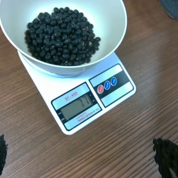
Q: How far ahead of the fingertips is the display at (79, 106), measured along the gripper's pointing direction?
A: 6.0 inches.
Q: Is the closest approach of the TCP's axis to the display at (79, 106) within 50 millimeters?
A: No.
